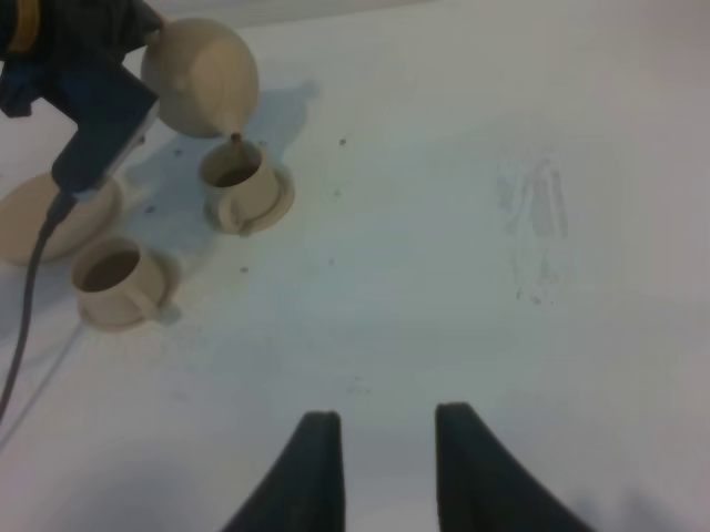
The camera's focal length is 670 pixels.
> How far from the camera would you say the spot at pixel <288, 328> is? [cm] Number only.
46.5
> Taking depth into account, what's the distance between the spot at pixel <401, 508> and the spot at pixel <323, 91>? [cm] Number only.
41.0
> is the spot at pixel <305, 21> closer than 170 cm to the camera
yes
